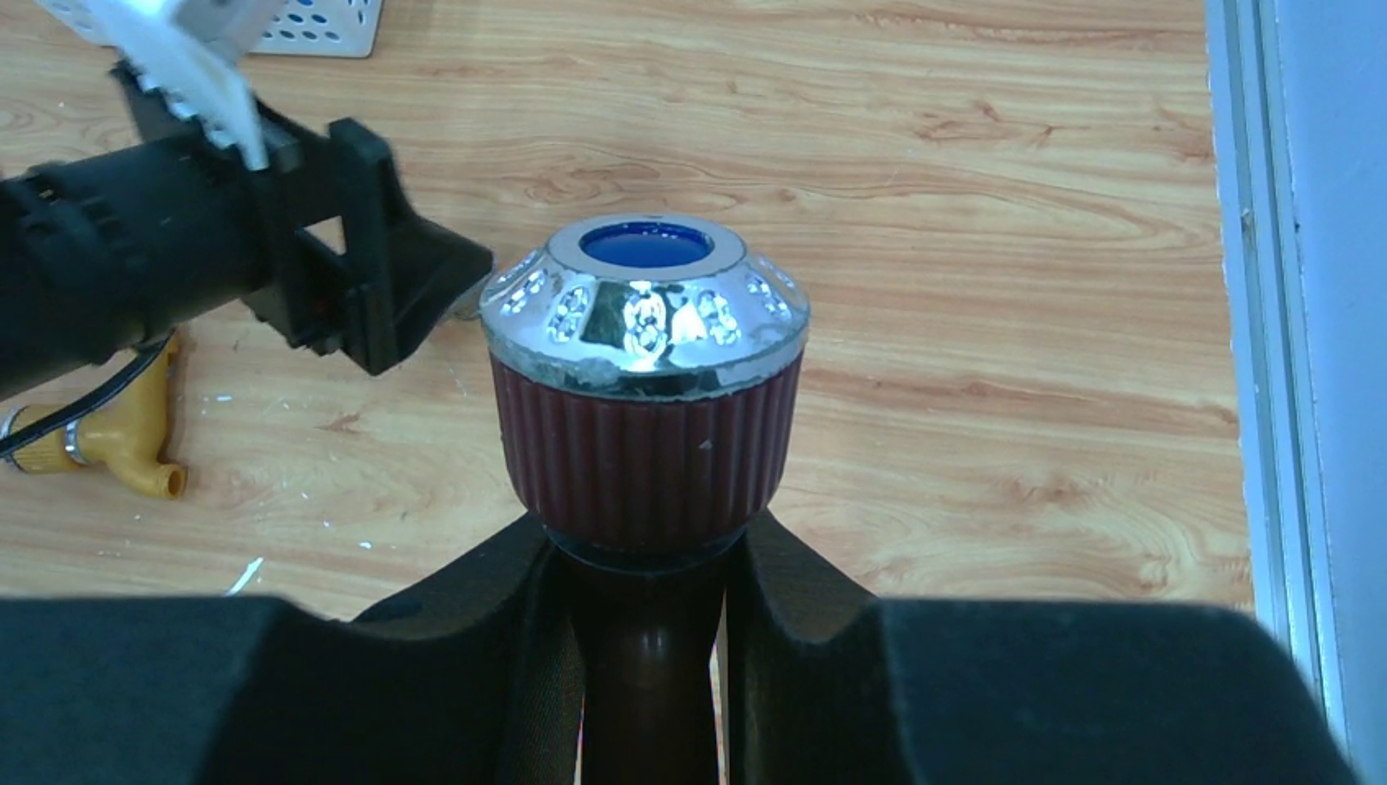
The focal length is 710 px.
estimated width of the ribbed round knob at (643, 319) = 1.3 inches
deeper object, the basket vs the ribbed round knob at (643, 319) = the basket
